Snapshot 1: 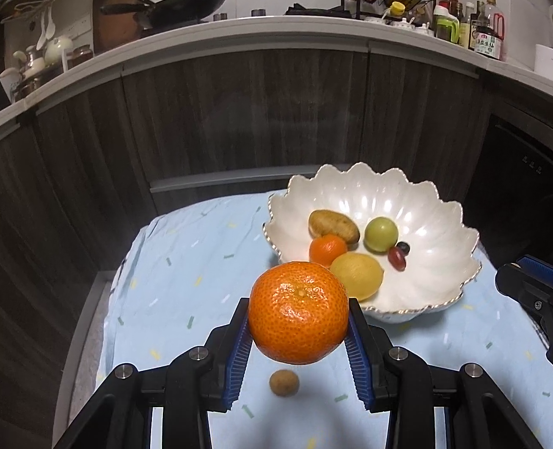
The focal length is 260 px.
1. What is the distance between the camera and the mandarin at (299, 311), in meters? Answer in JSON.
{"value_m": 0.090}
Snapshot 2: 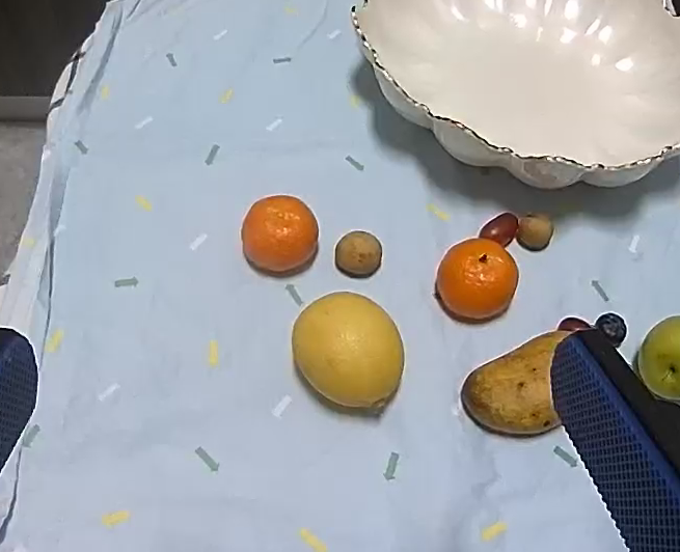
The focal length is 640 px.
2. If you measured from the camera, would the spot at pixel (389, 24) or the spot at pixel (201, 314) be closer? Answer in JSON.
{"value": "spot at pixel (201, 314)"}
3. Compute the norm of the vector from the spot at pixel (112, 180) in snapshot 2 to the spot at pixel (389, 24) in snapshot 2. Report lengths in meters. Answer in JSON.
{"value_m": 0.239}
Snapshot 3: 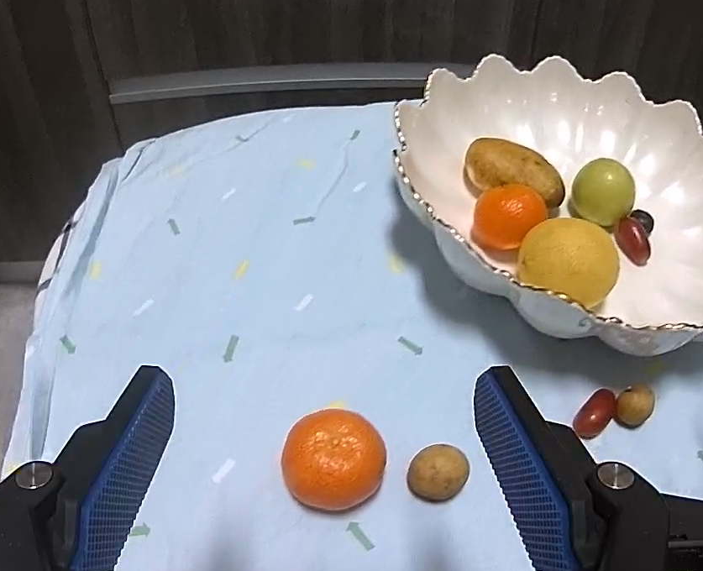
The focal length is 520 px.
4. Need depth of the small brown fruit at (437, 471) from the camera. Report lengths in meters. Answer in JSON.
{"value_m": 0.213}
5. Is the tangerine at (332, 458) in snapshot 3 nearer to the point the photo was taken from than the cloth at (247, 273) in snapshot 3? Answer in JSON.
{"value": true}
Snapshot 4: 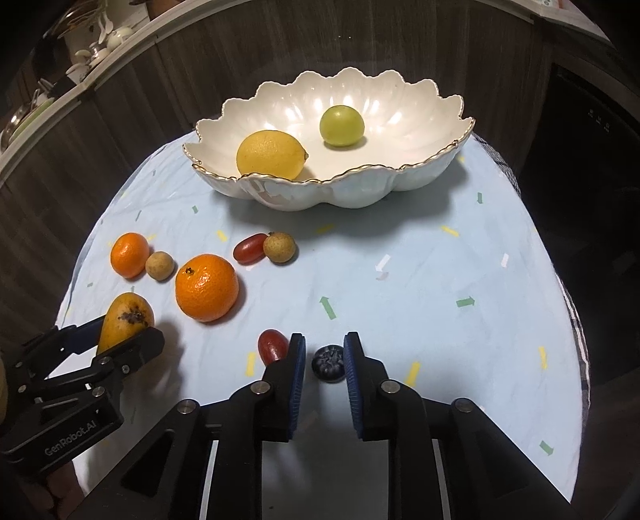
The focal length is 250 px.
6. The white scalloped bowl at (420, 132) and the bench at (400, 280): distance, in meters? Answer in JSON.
{"value_m": 0.183}
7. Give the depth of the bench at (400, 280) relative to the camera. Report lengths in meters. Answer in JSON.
{"value_m": 0.157}
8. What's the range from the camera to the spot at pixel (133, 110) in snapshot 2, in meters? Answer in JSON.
{"value_m": 0.443}
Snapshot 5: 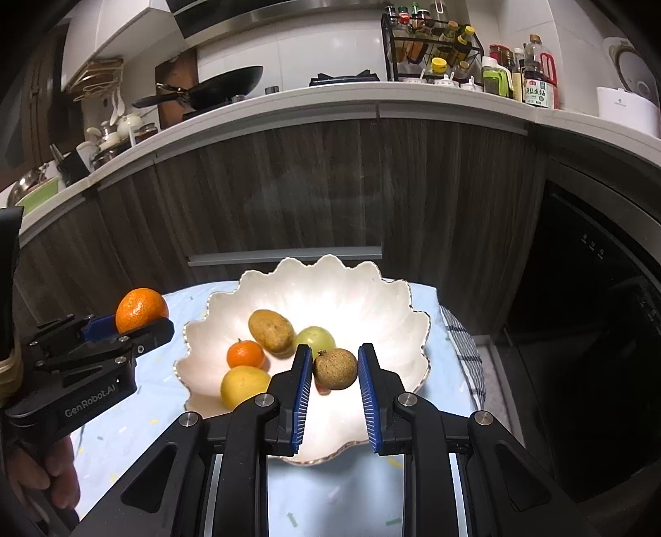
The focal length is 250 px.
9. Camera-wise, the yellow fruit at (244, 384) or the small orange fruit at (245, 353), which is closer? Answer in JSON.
{"value": "yellow fruit"}
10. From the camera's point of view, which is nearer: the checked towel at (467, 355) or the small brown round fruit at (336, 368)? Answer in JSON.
{"value": "small brown round fruit"}
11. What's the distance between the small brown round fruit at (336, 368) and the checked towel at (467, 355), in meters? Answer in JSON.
{"value_m": 0.243}
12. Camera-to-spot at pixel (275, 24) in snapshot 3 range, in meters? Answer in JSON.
{"value_m": 0.571}
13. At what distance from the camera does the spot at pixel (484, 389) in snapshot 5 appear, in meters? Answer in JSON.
{"value_m": 0.245}
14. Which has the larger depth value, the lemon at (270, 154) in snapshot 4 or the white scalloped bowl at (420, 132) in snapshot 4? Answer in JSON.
{"value": "white scalloped bowl"}
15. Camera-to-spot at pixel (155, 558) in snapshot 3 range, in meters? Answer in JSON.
{"value_m": 0.194}
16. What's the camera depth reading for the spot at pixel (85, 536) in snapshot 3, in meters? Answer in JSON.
{"value_m": 0.065}
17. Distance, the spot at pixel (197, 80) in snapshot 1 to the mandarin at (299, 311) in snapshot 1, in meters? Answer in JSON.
{"value_m": 0.585}
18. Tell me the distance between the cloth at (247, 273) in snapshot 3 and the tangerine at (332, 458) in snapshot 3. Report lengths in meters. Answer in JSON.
{"value_m": 0.144}
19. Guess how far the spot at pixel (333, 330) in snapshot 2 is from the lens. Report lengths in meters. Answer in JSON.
{"value_m": 0.312}
